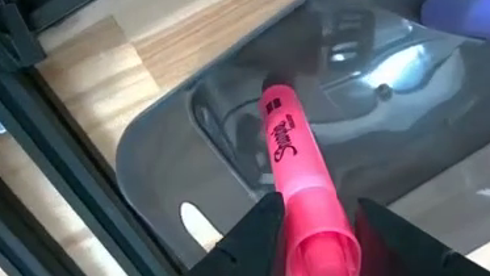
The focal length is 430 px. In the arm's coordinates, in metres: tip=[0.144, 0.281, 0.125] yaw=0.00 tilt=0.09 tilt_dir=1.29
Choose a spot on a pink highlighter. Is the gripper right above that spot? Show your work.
Pink highlighter: pixel (323, 246)
Going straight down, the gripper lands at: (326, 214)
Error right in the picture ≈ -0.003 m
Error up in the picture ≈ -0.002 m
Picture right, in the arm's axes = (cos(yaw), sin(yaw)) = (cos(0.00), sin(0.00)) = (1.000, 0.000)
Picture up, in the arm's axes = (-sin(yaw), cos(yaw)) = (0.000, 1.000)
Move = error right × picture right + error up × picture up = -0.003 × (1.000, 0.000) + (-0.002) × (0.000, 1.000) = (-0.003, -0.002) m
Goal = tip + move = (0.144, 0.281) + (-0.003, -0.002) = (0.141, 0.279) m
Length of the move = √((-0.003)² + (-0.002)²) = 0.004 m
Lined up (within 0.02 m)? 0.004 < 0.02, so yes
